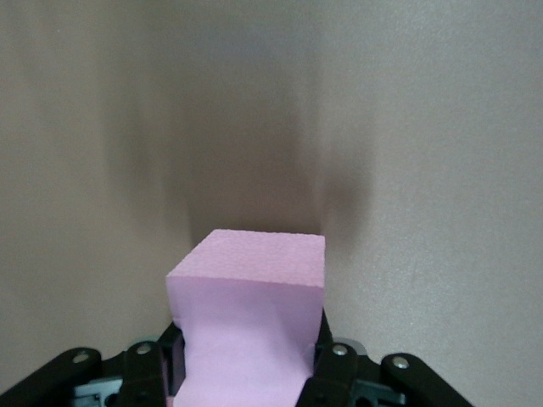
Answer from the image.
Q: What's the depth to the surface at (x=319, y=385)? [centimeters] A rough figure will do. Return JSON.
A: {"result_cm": 9}
Q: i need the depth for the surface at (x=93, y=226)
[centimeters] A rough figure will do. Return JSON.
A: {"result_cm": 20}
Q: What distance separates the surface at (x=200, y=46) from the camera? [centimeters] A rough figure will do. Return JSON.
A: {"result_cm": 17}
